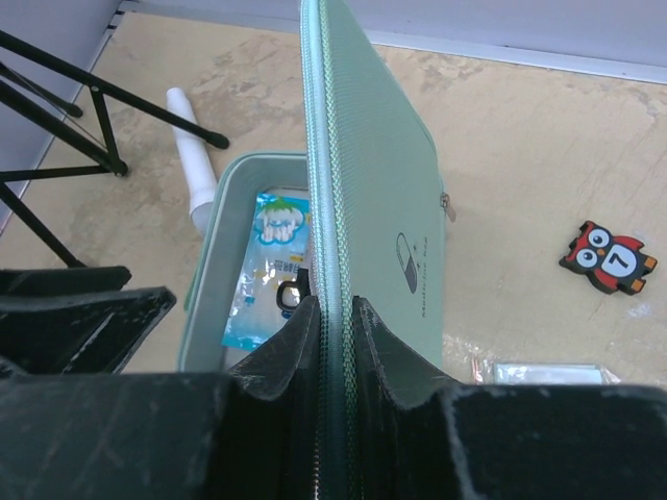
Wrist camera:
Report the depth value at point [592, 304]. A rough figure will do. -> 387 mm
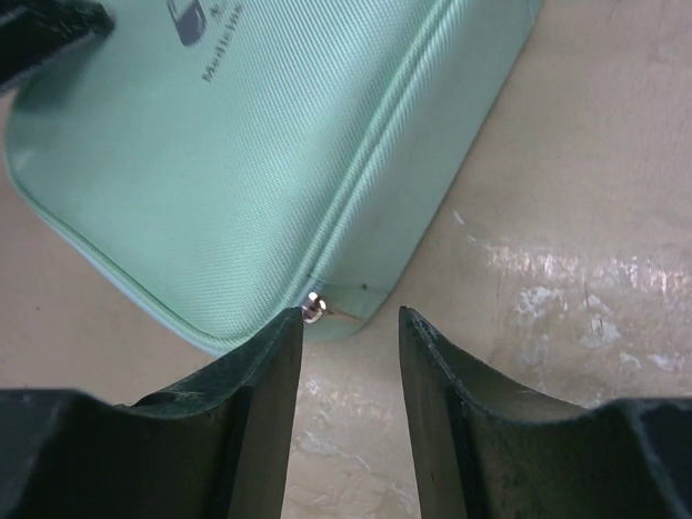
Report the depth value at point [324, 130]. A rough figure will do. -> 161 mm
